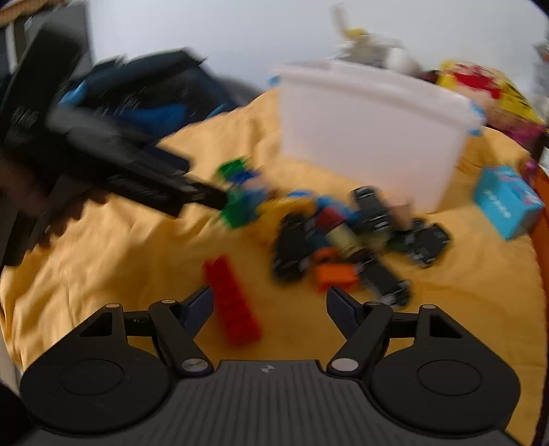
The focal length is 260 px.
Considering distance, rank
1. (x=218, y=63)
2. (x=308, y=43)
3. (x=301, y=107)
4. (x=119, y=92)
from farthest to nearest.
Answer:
(x=218, y=63), (x=308, y=43), (x=119, y=92), (x=301, y=107)

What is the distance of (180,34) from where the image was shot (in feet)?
2.971

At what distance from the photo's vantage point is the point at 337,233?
0.225 meters

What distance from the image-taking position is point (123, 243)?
23.3cm

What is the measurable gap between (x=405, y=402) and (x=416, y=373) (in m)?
0.011

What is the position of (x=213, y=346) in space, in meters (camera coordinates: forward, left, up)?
(0.169, 0.043, -0.085)

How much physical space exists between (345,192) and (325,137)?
76 millimetres

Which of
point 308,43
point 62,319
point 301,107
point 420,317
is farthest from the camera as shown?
point 308,43

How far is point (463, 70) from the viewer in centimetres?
32.5

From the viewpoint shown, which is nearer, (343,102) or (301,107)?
(343,102)

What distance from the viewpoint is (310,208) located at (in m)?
0.246

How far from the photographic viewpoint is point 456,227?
258mm

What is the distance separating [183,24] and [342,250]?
4.155ft

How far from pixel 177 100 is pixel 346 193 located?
70.8cm

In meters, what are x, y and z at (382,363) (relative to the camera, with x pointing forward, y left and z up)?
(0.054, -0.028, -0.034)

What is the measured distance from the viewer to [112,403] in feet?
0.119

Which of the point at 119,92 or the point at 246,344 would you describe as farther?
the point at 119,92

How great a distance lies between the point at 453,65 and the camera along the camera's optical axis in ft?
1.167

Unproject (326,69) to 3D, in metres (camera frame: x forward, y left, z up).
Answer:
(0.377, -0.095, 0.279)

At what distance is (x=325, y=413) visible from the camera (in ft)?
0.133

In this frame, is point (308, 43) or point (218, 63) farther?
point (218, 63)

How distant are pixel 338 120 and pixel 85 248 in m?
0.331

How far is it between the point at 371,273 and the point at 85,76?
1221mm
